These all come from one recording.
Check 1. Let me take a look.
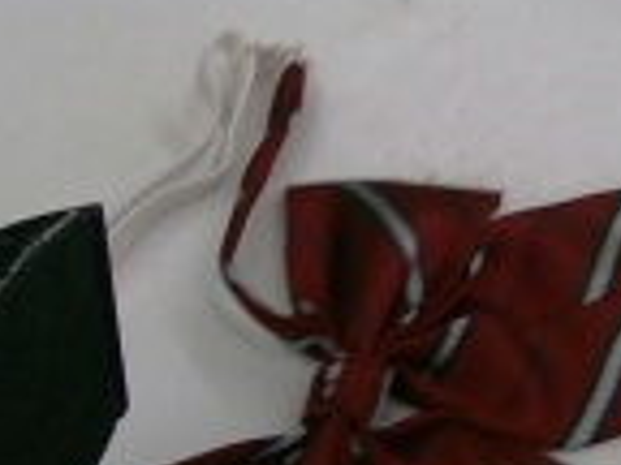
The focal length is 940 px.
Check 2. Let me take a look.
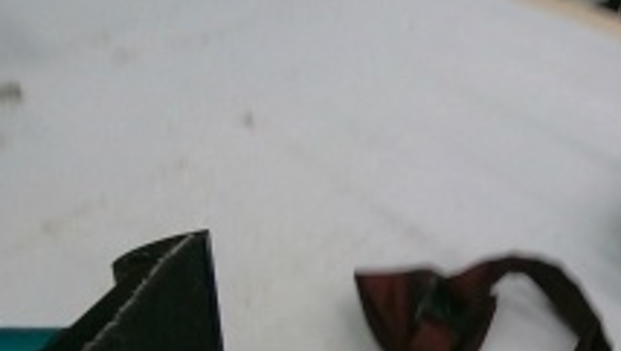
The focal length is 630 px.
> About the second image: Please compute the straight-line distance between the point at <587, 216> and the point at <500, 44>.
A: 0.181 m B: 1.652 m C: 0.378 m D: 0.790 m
A
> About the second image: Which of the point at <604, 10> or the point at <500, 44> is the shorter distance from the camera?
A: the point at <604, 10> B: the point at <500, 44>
B
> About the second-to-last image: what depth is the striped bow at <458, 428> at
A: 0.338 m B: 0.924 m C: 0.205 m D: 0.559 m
C
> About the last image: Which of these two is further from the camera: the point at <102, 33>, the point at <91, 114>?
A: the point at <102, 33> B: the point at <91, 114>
A
